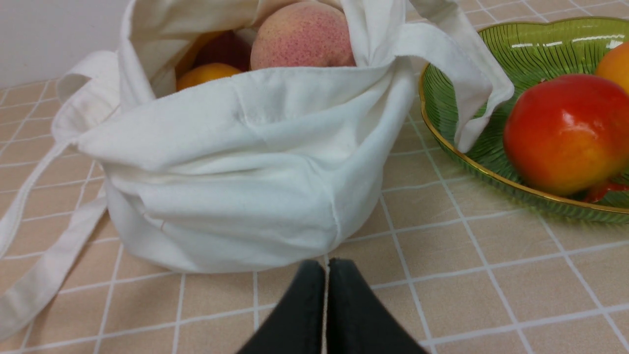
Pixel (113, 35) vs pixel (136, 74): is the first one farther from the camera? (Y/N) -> Y
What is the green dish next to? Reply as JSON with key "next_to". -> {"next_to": "white bag"}
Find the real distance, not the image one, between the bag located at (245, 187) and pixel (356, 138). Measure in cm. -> 6.0
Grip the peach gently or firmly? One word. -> Gently
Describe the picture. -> A white fabric bag holding fruit sits on a beige surface with white grid lines, beside a green dish with red and orange fruit, with a dark gripper at the bottom edge.
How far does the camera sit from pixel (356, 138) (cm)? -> 21.8
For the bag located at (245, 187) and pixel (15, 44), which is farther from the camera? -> pixel (15, 44)
